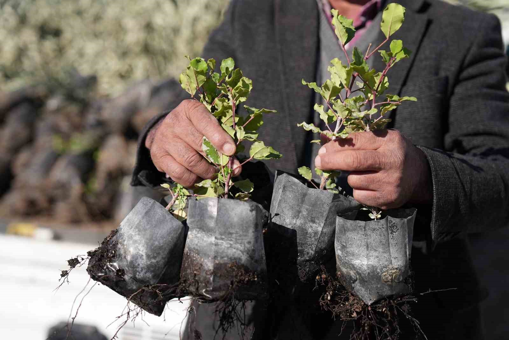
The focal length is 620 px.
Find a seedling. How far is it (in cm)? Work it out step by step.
Pixel: (366, 95)
Endpoints: (323, 188), (390, 3)
Size in the image = √((390 − 323)² + (188 − 3)²) = 197 px
Physical size ≈ 20.0 cm
Distance from the camera = focal length × physical size / size in the image = 620 × 20.0 / 197 = 62.9 cm
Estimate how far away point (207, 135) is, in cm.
63.9
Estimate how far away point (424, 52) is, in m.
0.89
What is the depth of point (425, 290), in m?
0.80
